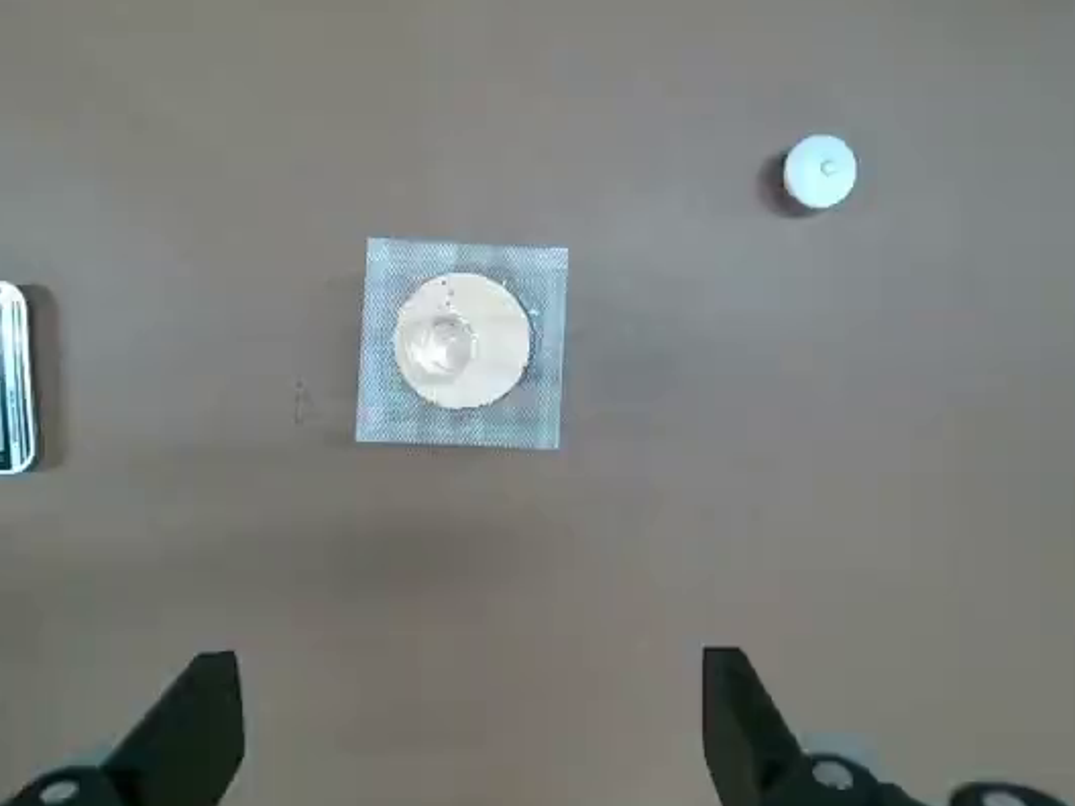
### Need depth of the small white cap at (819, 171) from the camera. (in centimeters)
56.5 cm

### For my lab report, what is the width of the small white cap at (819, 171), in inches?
2.0 in

